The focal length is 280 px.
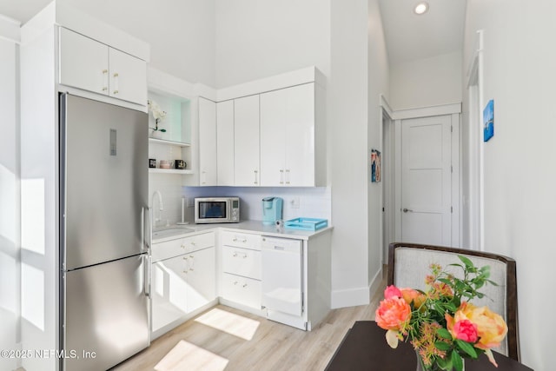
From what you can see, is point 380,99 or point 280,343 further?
point 380,99

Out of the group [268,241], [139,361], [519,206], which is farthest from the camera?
[268,241]

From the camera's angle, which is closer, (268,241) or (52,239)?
(52,239)

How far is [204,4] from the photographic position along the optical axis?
3.81 metres

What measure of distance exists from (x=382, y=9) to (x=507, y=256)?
3854 mm

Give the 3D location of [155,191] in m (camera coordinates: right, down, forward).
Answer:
(-1.29, 0.06, 2.95)

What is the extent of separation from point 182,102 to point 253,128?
94 centimetres

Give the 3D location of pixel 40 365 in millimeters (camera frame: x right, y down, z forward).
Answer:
(-1612, 1220, 1888)

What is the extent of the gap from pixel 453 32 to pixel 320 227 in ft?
11.4

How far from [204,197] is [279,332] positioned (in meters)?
1.77

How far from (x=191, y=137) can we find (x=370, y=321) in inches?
108

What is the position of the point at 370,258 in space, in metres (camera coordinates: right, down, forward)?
(1.09, 0.86, 3.28)

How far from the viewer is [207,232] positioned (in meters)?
2.95

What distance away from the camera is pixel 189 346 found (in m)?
2.36

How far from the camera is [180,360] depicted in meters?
2.18

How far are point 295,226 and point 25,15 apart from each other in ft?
9.51

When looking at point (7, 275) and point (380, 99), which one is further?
point (380, 99)

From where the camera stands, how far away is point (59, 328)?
5.88ft

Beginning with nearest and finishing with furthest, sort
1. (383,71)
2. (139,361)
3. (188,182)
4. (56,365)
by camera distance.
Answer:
(56,365), (139,361), (188,182), (383,71)

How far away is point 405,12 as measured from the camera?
3863 millimetres

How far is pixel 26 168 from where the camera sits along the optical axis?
2037 mm

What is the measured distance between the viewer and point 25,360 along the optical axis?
2043mm

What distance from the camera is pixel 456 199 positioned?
424 cm
